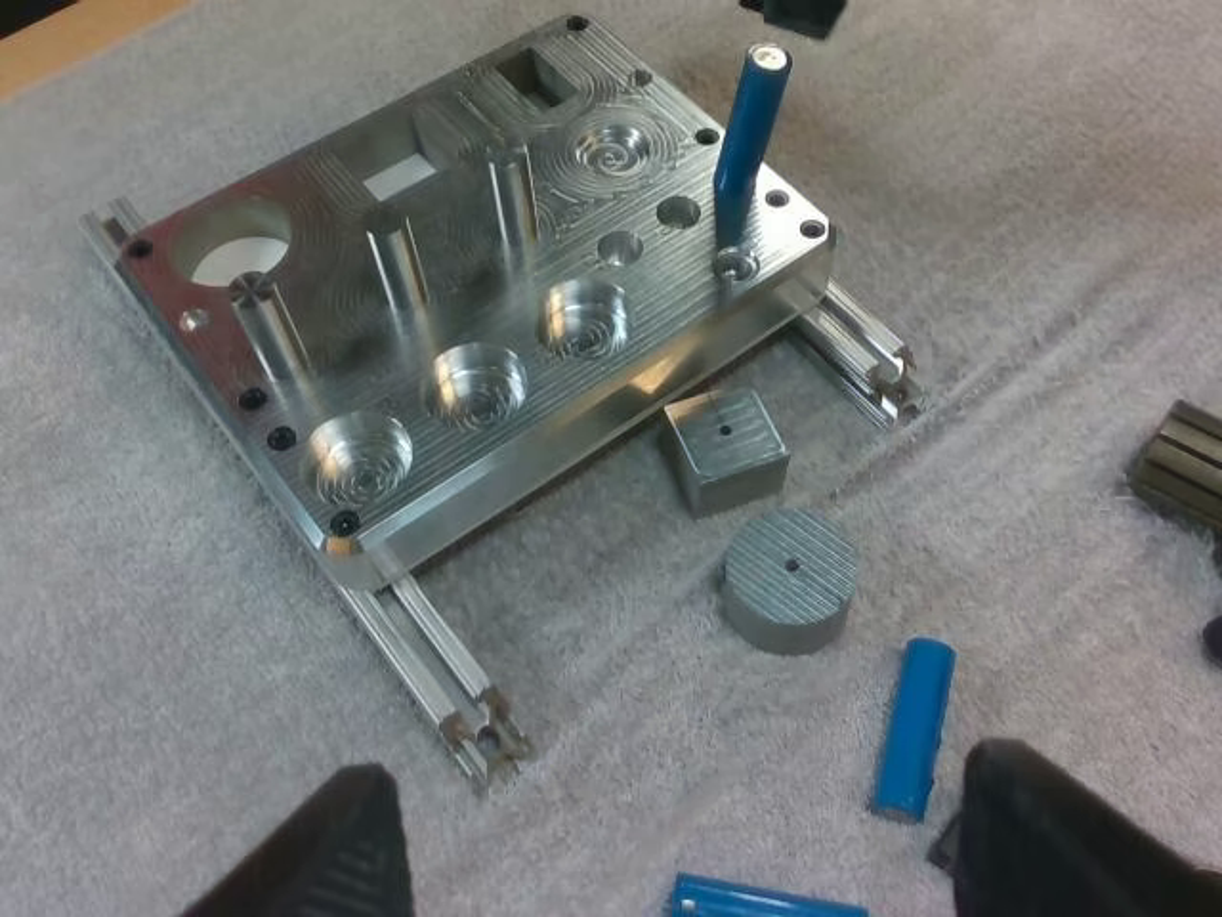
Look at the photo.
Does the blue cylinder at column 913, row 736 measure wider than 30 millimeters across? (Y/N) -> N
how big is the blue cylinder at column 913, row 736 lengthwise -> Around 66 millimeters long.
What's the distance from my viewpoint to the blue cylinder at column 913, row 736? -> That's 411 millimeters.
